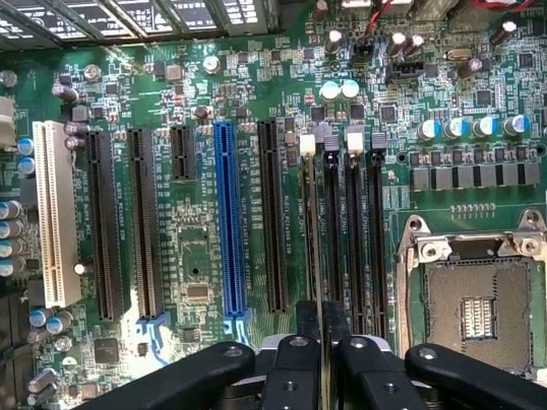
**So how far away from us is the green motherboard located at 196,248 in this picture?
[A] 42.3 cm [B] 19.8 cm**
[B] 19.8 cm

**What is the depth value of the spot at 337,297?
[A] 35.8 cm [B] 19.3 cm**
[B] 19.3 cm

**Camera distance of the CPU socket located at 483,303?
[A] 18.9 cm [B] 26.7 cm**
[A] 18.9 cm

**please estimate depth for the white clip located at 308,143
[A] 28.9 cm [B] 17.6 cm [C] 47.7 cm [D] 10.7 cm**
[B] 17.6 cm

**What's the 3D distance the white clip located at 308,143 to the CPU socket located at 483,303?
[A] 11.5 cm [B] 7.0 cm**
[A] 11.5 cm

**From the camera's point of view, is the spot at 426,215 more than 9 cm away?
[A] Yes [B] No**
[A] Yes

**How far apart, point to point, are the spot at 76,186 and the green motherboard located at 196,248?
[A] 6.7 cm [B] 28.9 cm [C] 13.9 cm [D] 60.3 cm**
[A] 6.7 cm

